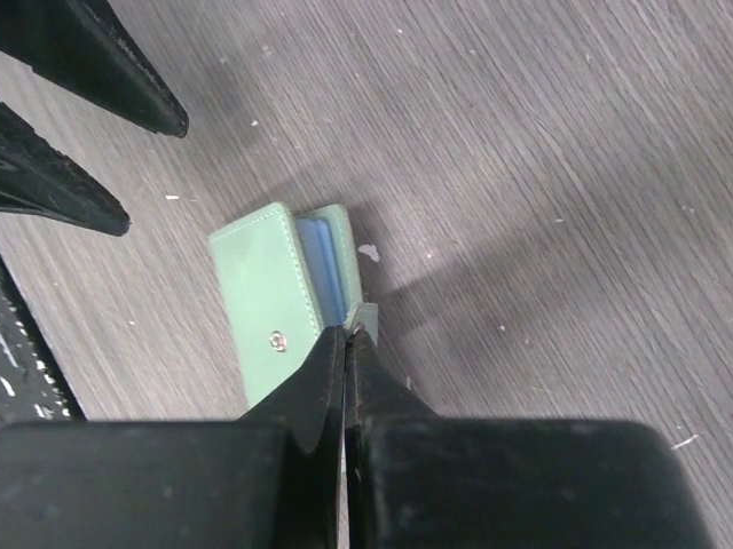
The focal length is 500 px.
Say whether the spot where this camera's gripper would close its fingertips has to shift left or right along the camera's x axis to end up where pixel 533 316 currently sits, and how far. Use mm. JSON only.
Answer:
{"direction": "right", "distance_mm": 78}

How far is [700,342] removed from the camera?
0.200 meters

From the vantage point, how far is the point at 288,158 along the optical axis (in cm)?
23.3

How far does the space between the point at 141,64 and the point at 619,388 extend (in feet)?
0.734

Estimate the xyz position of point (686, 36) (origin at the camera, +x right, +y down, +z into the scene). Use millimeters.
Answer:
(122, -91, 192)

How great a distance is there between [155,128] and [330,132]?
0.076 m

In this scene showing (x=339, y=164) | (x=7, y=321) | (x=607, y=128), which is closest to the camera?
(x=607, y=128)

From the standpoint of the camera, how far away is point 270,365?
200 mm

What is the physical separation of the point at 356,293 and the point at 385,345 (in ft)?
0.146

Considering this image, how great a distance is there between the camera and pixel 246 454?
33 millimetres

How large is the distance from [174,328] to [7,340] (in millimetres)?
114

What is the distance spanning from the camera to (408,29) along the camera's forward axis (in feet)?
0.706

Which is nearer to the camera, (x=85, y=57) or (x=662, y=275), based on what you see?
(x=85, y=57)

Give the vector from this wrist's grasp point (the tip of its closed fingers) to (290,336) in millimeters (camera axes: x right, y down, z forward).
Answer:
(-22, 4, 41)

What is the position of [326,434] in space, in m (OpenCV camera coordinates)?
(-0.006, 0.024, 0.073)

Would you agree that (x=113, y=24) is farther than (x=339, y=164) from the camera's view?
No

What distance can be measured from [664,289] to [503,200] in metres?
0.074

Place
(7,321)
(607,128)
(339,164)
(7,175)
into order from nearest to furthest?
(7,175) < (607,128) < (339,164) < (7,321)

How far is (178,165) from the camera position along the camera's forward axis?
0.809 ft

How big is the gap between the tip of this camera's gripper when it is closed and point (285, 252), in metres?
0.049

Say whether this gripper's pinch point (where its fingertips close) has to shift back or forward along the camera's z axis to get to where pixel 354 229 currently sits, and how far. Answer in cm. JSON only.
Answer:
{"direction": "forward", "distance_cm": 8.0}

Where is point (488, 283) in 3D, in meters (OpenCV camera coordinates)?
(0.053, 0.004, 0.217)

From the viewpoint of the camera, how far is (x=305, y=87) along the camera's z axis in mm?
228

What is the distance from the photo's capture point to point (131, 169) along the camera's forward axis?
0.830 ft

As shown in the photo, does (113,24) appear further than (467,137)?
No

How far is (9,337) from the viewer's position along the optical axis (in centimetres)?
28.2
